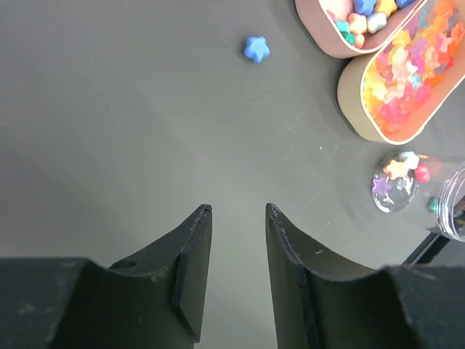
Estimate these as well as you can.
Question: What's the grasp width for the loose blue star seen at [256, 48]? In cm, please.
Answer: ~2.4 centimeters

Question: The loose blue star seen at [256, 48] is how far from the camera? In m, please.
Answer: ~0.260 meters

